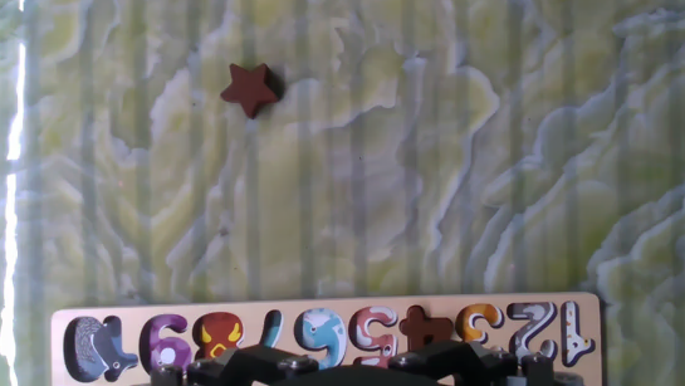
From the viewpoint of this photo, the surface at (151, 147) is 17 in away.
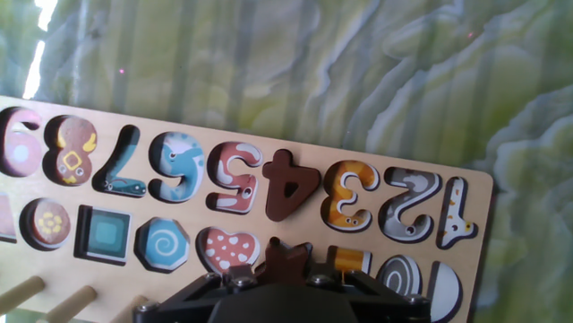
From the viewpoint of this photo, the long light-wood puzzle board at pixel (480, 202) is 10 in away.
